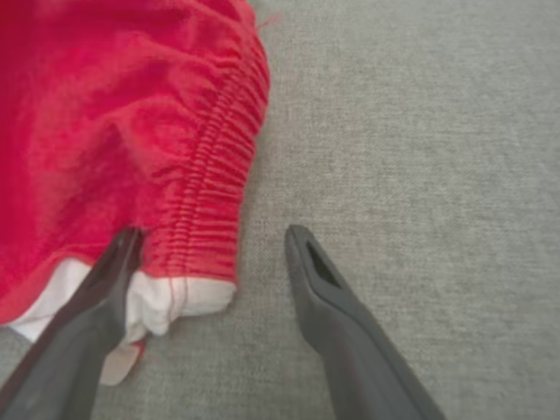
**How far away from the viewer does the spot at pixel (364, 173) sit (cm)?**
12.8 centimetres

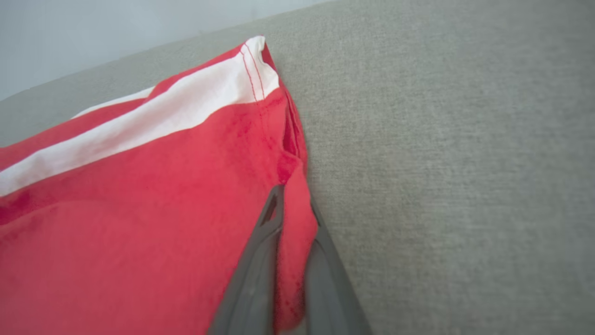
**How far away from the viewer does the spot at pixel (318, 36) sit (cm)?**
16.7 centimetres

